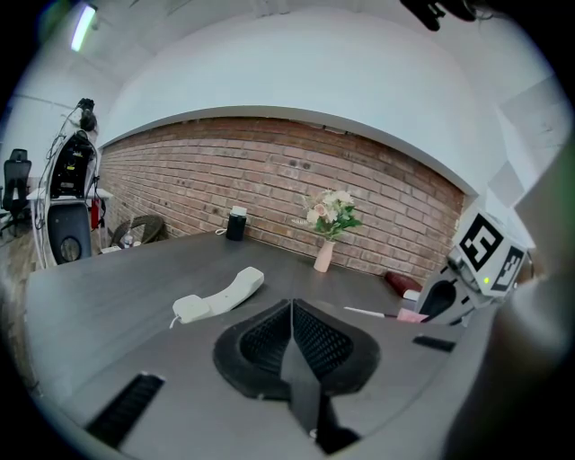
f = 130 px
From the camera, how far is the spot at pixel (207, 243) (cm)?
About 48.5 cm.
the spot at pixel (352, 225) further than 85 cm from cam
No
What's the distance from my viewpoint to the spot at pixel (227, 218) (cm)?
It's 74.5 cm away.
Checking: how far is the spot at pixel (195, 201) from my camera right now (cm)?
It's about 77.2 cm away.
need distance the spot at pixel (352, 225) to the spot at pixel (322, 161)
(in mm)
Just about 361 mm.
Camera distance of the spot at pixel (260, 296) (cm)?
I'd estimate 29.3 cm.
